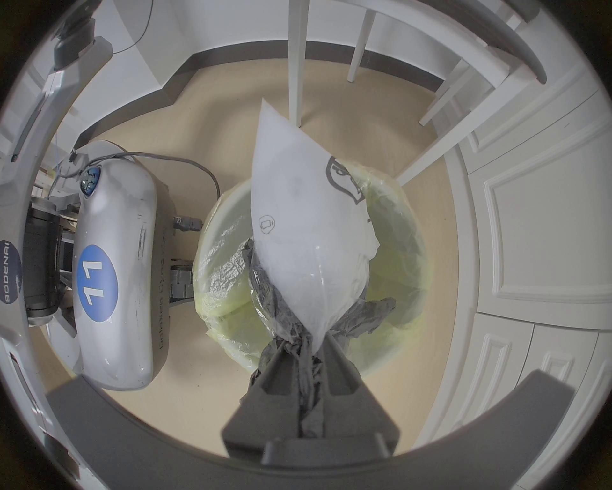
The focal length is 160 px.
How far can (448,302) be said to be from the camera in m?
0.391

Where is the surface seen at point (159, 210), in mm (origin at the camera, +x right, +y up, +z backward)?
(-199, 48, -176)

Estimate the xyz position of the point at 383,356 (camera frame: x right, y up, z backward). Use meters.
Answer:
(0.078, -0.111, -0.137)

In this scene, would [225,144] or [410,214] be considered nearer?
[410,214]

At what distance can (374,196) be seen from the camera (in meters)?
0.164

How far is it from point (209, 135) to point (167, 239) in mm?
408

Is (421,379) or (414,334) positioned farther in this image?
(421,379)

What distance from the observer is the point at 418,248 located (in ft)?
0.490

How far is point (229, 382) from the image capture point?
32.9 centimetres

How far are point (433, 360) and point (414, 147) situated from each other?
2.256ft

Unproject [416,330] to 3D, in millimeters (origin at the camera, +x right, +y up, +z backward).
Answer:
(111, -85, -136)

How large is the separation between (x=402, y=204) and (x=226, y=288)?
0.620 ft

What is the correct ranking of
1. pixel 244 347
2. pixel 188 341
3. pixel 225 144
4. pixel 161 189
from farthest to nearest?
pixel 225 144, pixel 188 341, pixel 161 189, pixel 244 347

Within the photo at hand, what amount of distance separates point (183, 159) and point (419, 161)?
629 millimetres

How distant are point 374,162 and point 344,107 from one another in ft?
0.774

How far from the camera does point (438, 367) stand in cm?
36.4

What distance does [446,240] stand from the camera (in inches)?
16.28

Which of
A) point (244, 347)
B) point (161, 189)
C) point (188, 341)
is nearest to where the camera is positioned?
point (244, 347)

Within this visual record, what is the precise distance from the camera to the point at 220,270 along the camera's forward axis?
14.1cm

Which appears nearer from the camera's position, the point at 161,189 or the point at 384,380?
the point at 161,189

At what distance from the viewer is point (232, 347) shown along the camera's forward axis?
12.8 centimetres

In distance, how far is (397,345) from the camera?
13.6 cm
